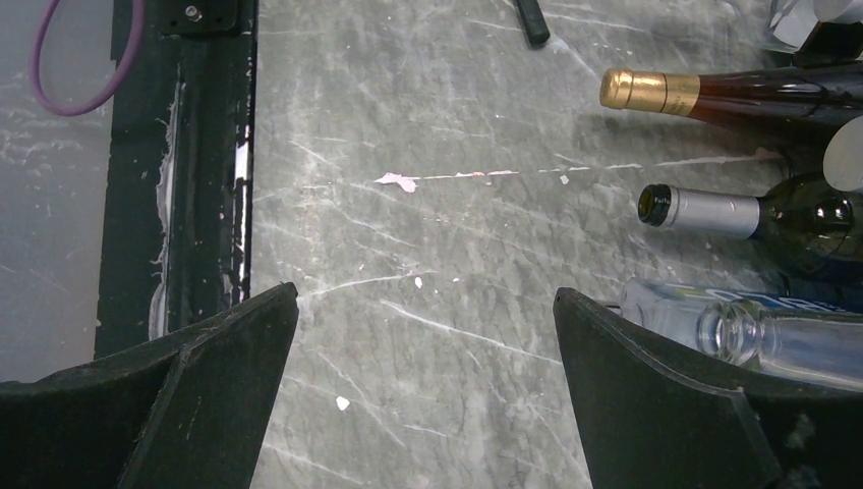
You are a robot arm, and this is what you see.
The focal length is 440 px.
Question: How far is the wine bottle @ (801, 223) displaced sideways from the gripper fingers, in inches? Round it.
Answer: 9in to the right

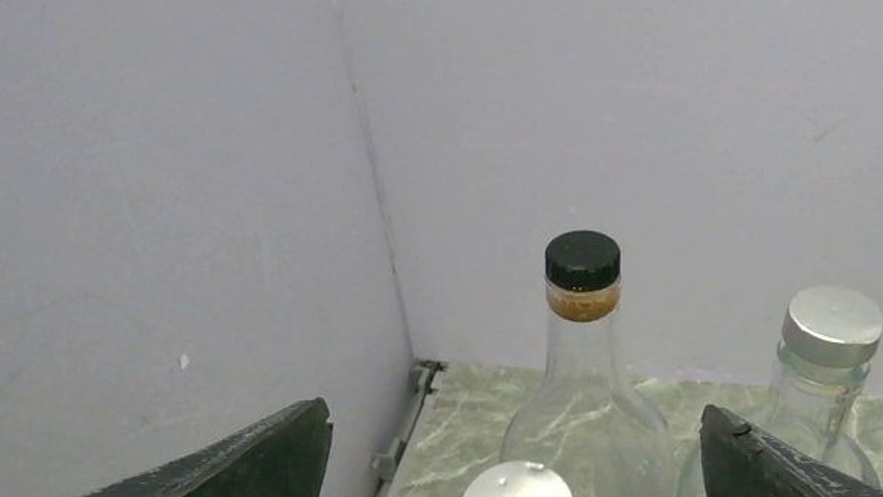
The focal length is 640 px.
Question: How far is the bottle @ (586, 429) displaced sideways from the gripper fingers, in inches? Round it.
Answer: 1in to the right

